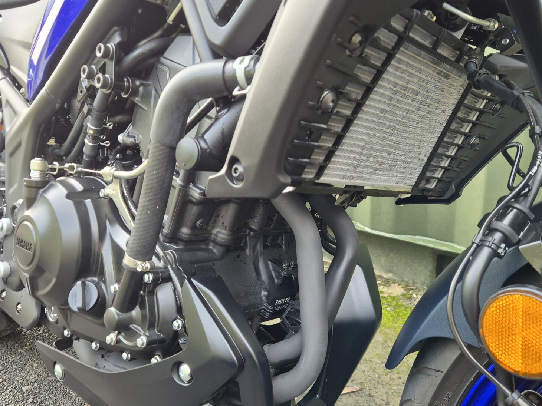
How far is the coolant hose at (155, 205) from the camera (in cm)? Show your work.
Endpoints: (241, 56), (107, 328)
Real size ≈ 30.4 cm
Size in the image = √((241 - 107)² + (328 - 56)²) = 303 px
Focal length ≈ 490 px
Depth = focal length × real size / size in the image = 490 × 30.4 / 303 = 49.2 cm
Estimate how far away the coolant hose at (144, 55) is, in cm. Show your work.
Endpoints: (115, 72), (172, 37)
Real size ≈ 9.3 cm
Size in the image = √((172 - 115)² + (72 - 37)²) = 67 px
Depth = focal length × real size / size in the image = 490 × 9.3 / 67 = 68.0 cm
